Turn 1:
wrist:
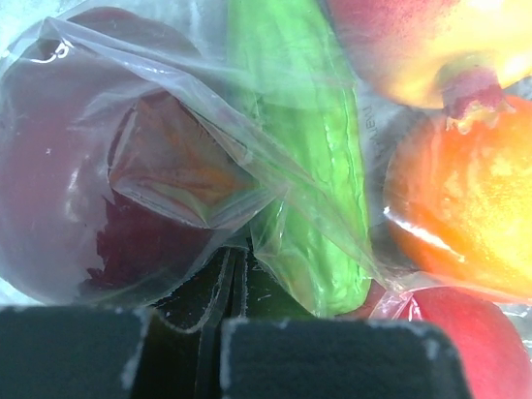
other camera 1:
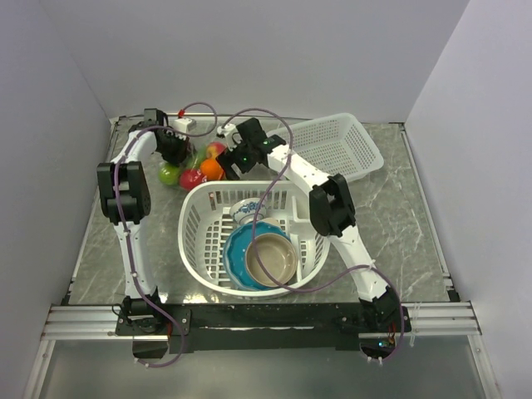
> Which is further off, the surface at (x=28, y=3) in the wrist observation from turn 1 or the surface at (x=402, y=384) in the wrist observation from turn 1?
The surface at (x=28, y=3) in the wrist observation from turn 1.
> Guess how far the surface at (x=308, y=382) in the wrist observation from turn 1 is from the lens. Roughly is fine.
About 3 cm from the camera.
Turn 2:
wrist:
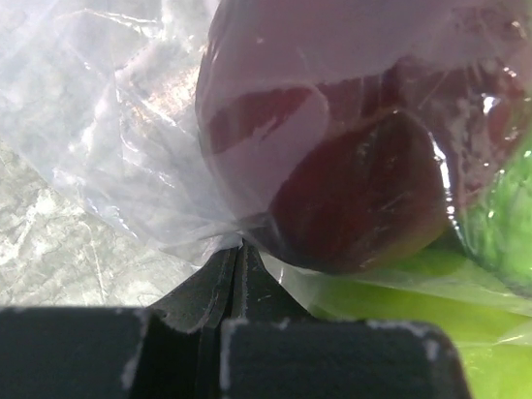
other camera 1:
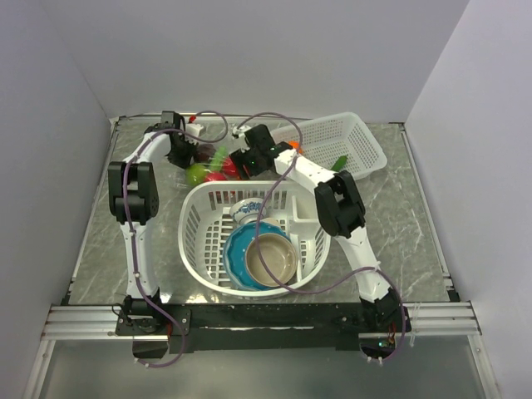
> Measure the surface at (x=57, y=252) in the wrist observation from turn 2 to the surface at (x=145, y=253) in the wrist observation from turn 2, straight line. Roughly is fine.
It comes to 4 cm.
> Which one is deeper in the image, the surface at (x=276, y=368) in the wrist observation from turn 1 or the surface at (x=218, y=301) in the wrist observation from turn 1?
My answer is the surface at (x=218, y=301) in the wrist observation from turn 1.
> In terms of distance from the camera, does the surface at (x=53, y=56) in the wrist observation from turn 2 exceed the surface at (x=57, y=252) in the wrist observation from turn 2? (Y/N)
N
